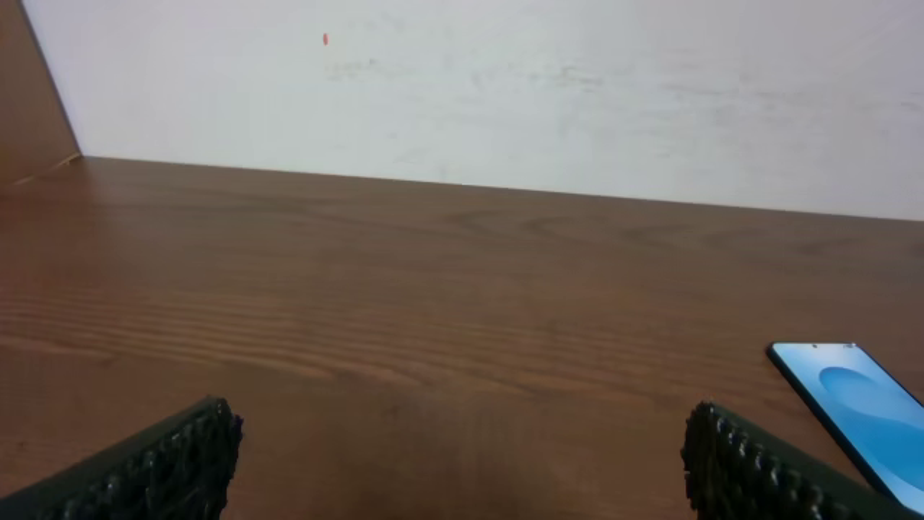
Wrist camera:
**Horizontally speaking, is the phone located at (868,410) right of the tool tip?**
yes

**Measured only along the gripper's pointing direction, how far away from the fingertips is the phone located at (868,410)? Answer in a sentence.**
Measured along the approach axis, the fingertips are short of the phone located at (868,410) by 165 millimeters.

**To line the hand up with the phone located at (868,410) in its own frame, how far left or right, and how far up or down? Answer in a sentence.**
To line the gripper up with the phone located at (868,410) in its own frame, it should move 270 millimeters to the right and 156 millimeters down.

